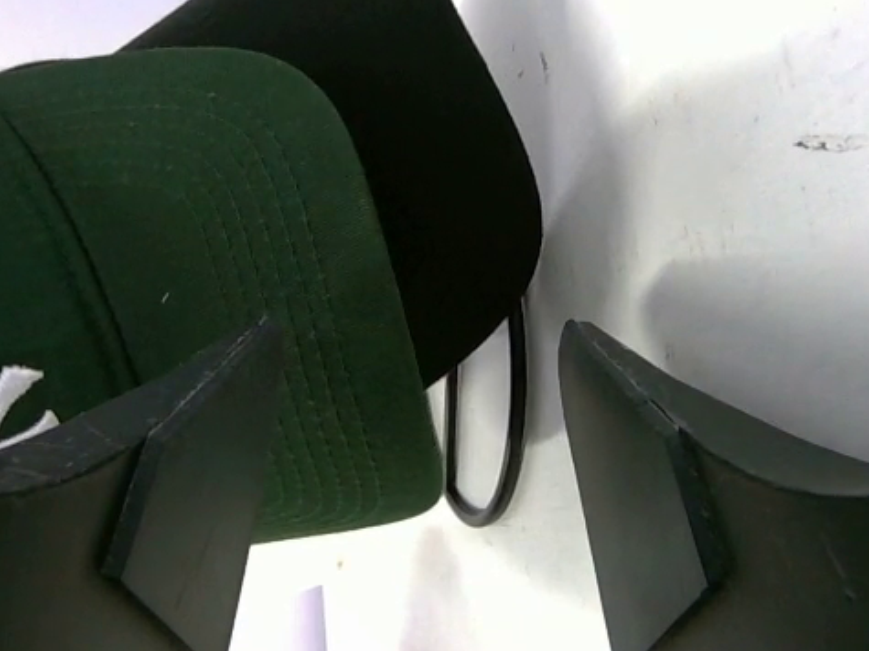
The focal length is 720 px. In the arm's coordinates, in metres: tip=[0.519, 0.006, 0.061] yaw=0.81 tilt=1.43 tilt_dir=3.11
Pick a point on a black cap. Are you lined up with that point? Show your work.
Black cap: pixel (425, 125)
Where the gripper would land if it went straight down: (624, 315)
Gap right in the picture ~ -0.033 m
Gap up in the picture ~ 0.043 m
Picture right, in the arm's axes = (cos(yaw), sin(yaw)) = (cos(0.81), sin(0.81)) = (0.689, 0.724)
Picture up, in the arm's axes = (-sin(yaw), cos(yaw)) = (-0.724, 0.689)
Move = gap right * picture right + gap up * picture up = -0.033 * (0.689, 0.724) + 0.043 * (-0.724, 0.689) = (-0.054, 0.006) m
Goal = tip + move = (0.519, 0.006) + (-0.054, 0.006) = (0.465, 0.012) m
Length of the move = sqrt((-0.054)**2 + 0.006**2) = 0.054 m
Lined up (within 0.02 m)? 0.054 >= 0.02, so no
